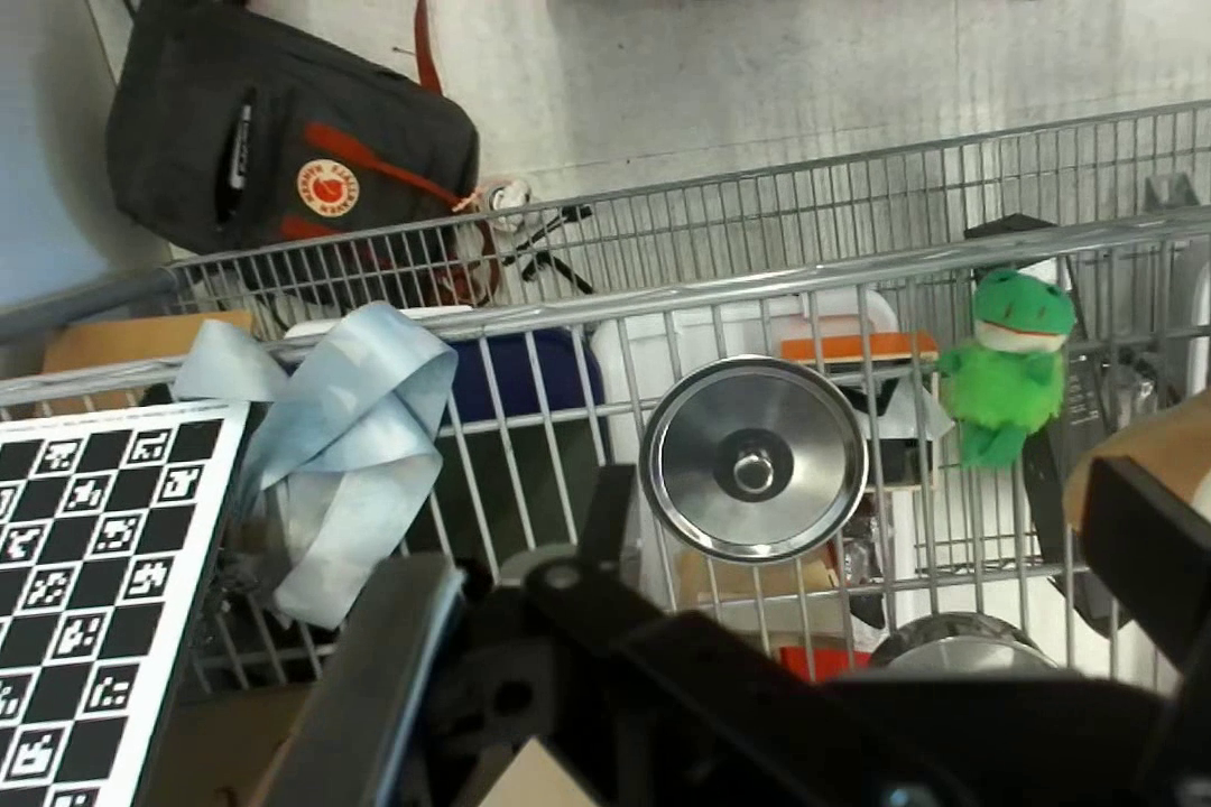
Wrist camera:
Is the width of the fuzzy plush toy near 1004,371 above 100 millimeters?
No
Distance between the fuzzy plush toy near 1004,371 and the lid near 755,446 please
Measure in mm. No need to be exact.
~103 millimeters
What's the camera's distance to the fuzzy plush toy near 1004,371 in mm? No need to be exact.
~308 millimeters
